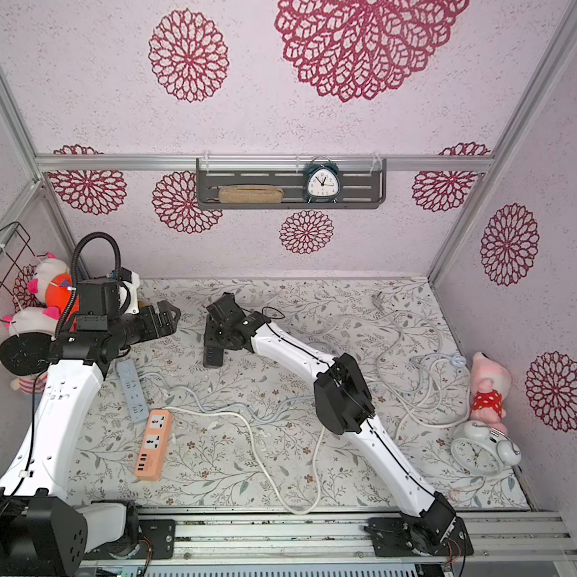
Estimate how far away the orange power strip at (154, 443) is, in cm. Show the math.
Physical span ≈ 15.8 cm
Opposite edges: (146, 477), (162, 409)
Span in pixels = √((162 - 146)² + (477 - 409)²) = 70 px
Focal length ≈ 360 px
Distance = focal length × physical span / span in pixels = 360 × 15.8 / 70 = 81.3 cm
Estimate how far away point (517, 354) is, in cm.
91.4
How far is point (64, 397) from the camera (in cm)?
47.4
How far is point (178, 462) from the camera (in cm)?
85.8
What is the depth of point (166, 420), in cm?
88.6
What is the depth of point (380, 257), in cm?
122.4
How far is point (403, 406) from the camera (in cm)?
94.2
